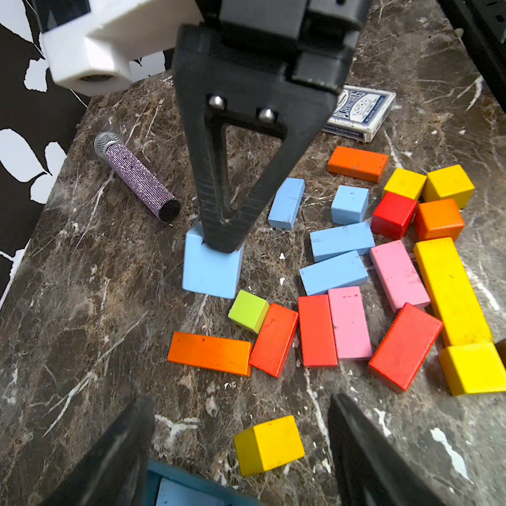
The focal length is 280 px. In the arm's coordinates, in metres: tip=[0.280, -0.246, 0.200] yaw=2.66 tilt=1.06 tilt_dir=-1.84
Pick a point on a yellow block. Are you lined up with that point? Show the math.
Yellow block: at (269, 445)
Spot straight below the gripper: (312, 422)
Gap right in the picture: about -0.034 m
Gap up in the picture: about -0.015 m
Picture right, in the arm's axes = (cos(yaw), sin(yaw)) = (cos(2.66), sin(2.66)) = (-0.886, 0.463)
Picture up, in the arm's axes = (-sin(yaw), cos(yaw)) = (-0.463, -0.886)
Move = gap right * picture right + gap up * picture up = -0.034 * (-0.886, 0.463) + (-0.015) * (-0.463, -0.886) = (0.037, -0.002) m
New position = tip + move = (0.280, -0.246) + (0.037, -0.002) = (0.317, -0.248) m
Distance to move = sqrt(0.037^2 + (-0.002)^2) = 0.037 m
Lined up (within 0.02 m)? 0.037 >= 0.02, so no
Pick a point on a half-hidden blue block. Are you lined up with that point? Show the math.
Half-hidden blue block: at (291, 190)
Spot straight below the gripper: (312, 422)
Gap right in the picture: about 0.009 m, ignoring height (the point only appears left of the landing spot because of the viewpoint)
Gap up in the picture: about 0.228 m
Picture right, in the arm's axes = (cos(yaw), sin(yaw)) = (cos(2.66), sin(2.66)) = (-0.886, 0.463)
Picture up, in the arm's axes = (-sin(yaw), cos(yaw)) = (-0.463, -0.886)
Move = gap right * picture right + gap up * picture up = 0.009 * (-0.886, 0.463) + 0.228 * (-0.463, -0.886) = (-0.114, -0.198) m
New position = tip + move = (0.280, -0.246) + (-0.114, -0.198) = (0.166, -0.444) m
Distance to move = sqrt((-0.114)^2 + (-0.198)^2) = 0.228 m
Lined up (within 0.02 m)? 0.228 >= 0.02, so no
